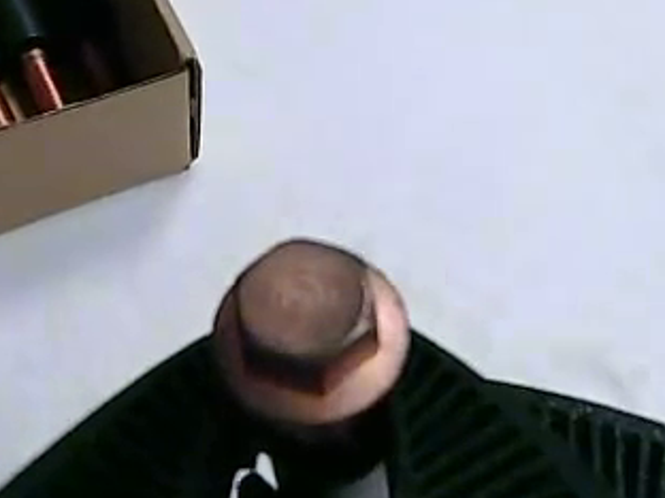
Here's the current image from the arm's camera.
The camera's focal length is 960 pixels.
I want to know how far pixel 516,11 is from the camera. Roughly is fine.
364 millimeters.
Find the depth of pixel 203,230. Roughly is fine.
301 millimeters.
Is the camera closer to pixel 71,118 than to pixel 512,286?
Yep.
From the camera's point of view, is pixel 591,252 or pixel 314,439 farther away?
Pixel 591,252.
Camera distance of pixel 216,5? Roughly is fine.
348 millimeters.
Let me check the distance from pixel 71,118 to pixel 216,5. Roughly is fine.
103 millimeters.
